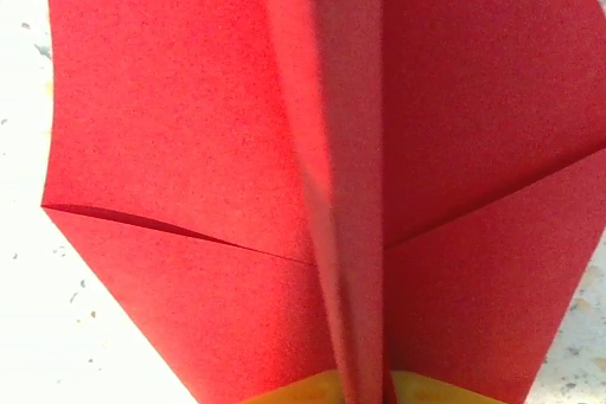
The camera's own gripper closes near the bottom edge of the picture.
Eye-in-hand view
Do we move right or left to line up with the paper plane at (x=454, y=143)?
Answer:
Right
